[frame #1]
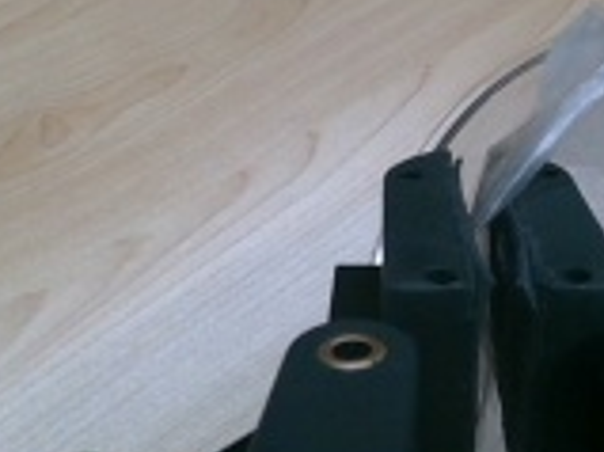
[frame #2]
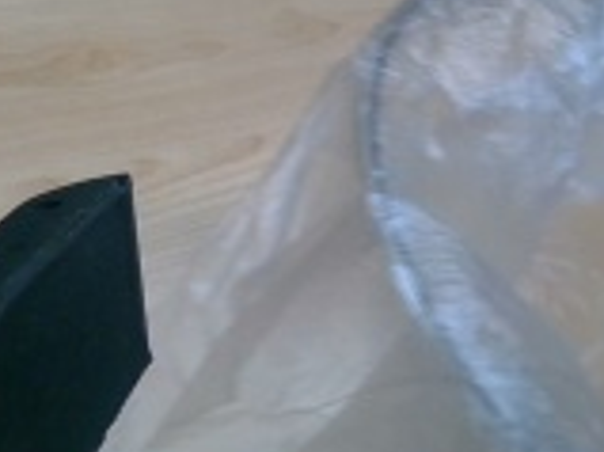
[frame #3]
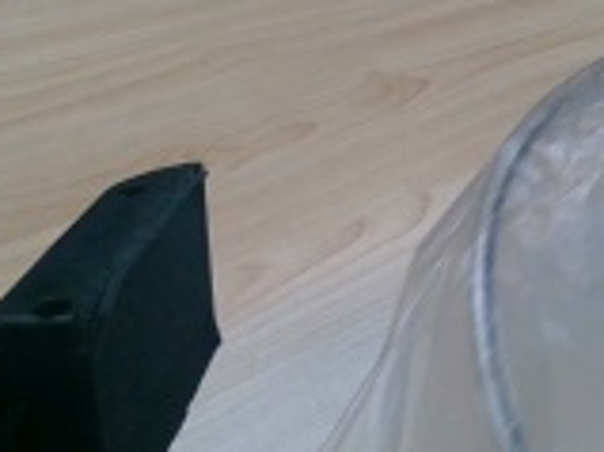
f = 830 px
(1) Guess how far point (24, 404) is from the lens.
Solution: 0.07 m from the camera.
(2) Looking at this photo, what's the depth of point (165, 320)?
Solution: 0.09 m, roughly.
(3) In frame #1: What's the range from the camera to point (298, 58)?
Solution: Approximately 0.35 m.
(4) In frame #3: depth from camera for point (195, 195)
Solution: Maybe 0.10 m.
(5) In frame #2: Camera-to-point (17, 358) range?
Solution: I'd estimate 0.08 m.
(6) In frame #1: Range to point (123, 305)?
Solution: It's about 0.28 m away.
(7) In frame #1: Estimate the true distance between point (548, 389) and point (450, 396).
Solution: Roughly 0.01 m in a straight line.
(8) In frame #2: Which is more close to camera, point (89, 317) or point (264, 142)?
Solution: It's point (89, 317).
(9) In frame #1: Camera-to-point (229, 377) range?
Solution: 0.27 m from the camera.
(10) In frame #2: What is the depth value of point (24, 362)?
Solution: I'd estimate 0.08 m.
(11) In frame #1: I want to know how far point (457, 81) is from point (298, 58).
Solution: Looks like 0.07 m.
